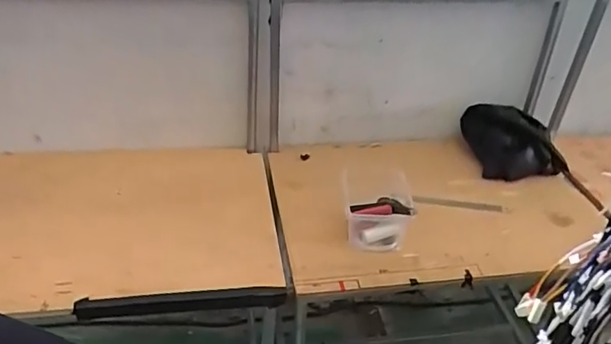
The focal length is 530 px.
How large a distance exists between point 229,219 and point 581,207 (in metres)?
0.95

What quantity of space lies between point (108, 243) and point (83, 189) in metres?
0.15

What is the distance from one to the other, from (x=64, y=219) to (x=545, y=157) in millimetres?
1405

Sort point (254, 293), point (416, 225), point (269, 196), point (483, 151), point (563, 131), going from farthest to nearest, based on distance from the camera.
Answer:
point (563, 131)
point (483, 151)
point (269, 196)
point (416, 225)
point (254, 293)

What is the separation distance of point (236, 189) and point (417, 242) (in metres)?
0.49

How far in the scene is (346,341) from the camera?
188.1 cm

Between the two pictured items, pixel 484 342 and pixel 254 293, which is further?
pixel 484 342

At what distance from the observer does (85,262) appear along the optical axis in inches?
51.69

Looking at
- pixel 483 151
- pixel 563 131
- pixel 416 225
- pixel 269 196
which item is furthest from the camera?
pixel 563 131

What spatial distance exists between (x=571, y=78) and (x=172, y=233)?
4.488ft

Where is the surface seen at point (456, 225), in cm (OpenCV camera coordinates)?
(39.9, 14.3, 141.3)

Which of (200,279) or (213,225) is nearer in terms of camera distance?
(200,279)

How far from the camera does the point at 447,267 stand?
4.133 feet

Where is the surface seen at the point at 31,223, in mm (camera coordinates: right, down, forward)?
(-690, 131, 1342)

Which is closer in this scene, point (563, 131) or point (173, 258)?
point (173, 258)

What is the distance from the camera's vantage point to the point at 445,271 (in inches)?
49.06

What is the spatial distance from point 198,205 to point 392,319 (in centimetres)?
99.7

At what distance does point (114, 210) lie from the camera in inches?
53.52

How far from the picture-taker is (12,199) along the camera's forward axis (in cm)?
135.7

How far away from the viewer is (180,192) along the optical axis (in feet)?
4.65

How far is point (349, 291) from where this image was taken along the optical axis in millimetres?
1196

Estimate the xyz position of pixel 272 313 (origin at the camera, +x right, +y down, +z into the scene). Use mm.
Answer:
(-118, 507, 1909)

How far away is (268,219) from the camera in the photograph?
138.4cm
